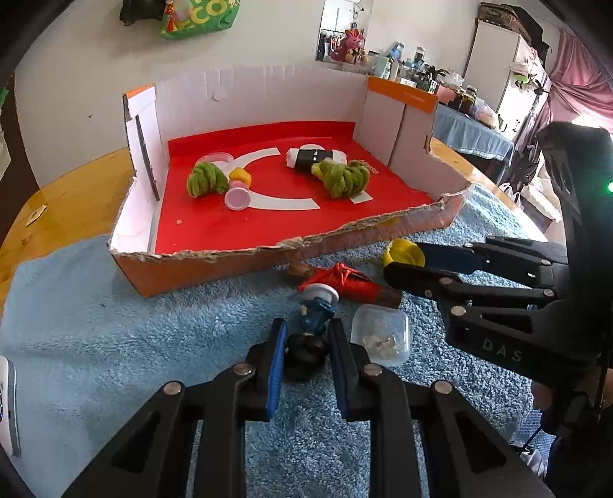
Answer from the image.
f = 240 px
What depth does the camera see the surface at <348, 363> at? (Unit: cm) Return JSON.

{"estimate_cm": 8.3}

Camera distance of the surface at <149, 380>? (Unit: cm) Return JSON.

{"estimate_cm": 9.8}

Camera-to-surface at <488, 268> range? (Unit: cm) Return JSON.

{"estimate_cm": 13.4}

What's the camera depth reading for the surface at <302, 357>? (Unit: cm) Return JSON.

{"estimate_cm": 10.4}

Compare the depth of the surface at <261, 134> and the surface at <166, 205>. Which is farther? Return JSON.

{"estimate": "surface at <261, 134>"}

Tell me the distance between the surface at <179, 351> and the surface at <261, 134>. (Unit: cm) Return JSON.

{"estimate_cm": 26.5}

